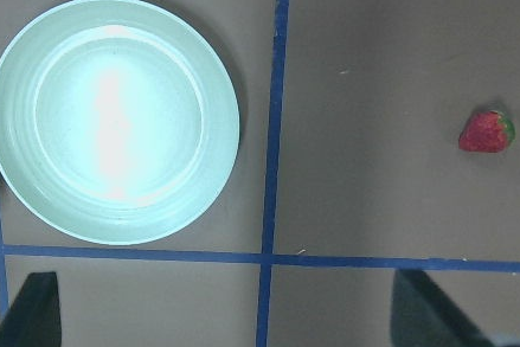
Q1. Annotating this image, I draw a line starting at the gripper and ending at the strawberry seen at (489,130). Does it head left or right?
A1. right

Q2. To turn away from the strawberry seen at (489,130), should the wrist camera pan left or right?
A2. left

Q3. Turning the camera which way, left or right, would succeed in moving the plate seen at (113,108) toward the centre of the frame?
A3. left

